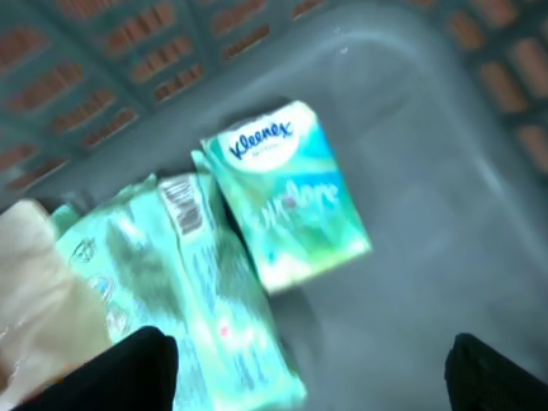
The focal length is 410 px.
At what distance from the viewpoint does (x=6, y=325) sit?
0.597ft

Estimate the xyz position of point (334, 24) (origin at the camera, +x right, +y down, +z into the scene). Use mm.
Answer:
(31, -92, 208)

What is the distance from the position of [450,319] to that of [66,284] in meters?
0.189

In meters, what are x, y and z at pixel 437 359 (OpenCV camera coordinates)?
(0.087, 0.082, 0.211)

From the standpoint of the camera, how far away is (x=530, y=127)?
18.4cm

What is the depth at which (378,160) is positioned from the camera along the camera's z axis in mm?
215

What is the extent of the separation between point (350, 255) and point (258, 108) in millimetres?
89

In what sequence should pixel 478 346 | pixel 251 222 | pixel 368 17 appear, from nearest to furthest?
1. pixel 478 346
2. pixel 251 222
3. pixel 368 17

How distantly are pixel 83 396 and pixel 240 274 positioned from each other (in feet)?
0.398

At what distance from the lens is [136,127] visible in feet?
0.659

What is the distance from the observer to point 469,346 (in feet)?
0.270

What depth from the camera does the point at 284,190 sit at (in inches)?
7.00

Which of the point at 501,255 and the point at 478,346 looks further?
the point at 501,255

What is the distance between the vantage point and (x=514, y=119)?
19.2 cm

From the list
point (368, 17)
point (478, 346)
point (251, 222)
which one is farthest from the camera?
point (368, 17)

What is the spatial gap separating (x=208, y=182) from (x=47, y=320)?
0.297 ft

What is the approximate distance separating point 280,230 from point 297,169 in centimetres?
2.8

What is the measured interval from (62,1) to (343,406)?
0.683 feet

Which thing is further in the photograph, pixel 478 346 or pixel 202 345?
pixel 202 345

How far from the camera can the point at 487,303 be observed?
212 millimetres

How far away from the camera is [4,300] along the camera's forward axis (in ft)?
0.608

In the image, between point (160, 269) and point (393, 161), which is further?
point (393, 161)

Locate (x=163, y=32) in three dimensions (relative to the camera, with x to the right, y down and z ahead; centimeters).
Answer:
(-3.9, -6.1, 14.9)
